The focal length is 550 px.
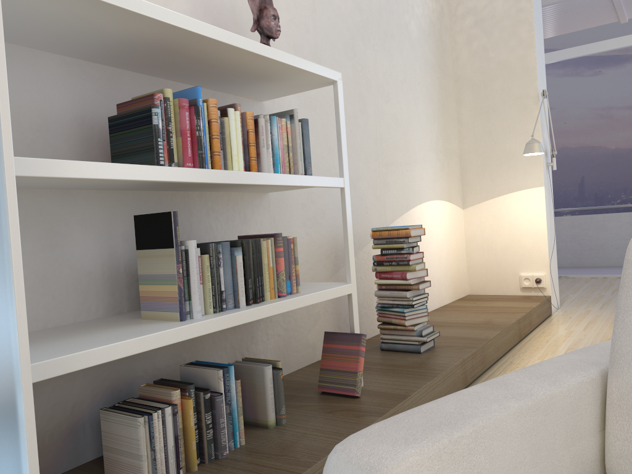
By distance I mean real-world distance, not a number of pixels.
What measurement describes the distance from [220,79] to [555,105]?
1073cm

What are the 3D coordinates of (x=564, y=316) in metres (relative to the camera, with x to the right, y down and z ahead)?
(2.06, 0.66, 4.53)

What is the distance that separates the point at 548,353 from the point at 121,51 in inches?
116

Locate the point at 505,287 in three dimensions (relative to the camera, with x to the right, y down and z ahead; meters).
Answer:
(1.67, 0.45, 4.84)

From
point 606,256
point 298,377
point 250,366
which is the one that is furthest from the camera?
point 606,256

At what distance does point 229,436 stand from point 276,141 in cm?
107

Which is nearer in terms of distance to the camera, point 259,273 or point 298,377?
point 259,273

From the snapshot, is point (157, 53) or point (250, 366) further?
point (250, 366)

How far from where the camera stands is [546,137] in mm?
4776

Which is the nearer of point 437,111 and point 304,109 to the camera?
point 304,109

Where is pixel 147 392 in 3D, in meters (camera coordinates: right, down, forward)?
(-0.53, 0.49, 1.73)

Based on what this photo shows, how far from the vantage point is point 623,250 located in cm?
756

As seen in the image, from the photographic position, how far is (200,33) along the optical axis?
5.60 feet

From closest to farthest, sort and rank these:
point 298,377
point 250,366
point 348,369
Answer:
point 250,366, point 348,369, point 298,377

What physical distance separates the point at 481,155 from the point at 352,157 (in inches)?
77.8

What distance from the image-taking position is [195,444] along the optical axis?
1.69 m

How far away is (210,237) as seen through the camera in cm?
234

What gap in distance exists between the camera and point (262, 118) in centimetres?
201

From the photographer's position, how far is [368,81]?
359 cm

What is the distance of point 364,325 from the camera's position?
3.40m

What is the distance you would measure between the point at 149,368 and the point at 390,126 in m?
2.47

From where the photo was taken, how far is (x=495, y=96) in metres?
4.79

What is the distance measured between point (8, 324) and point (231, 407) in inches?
39.6
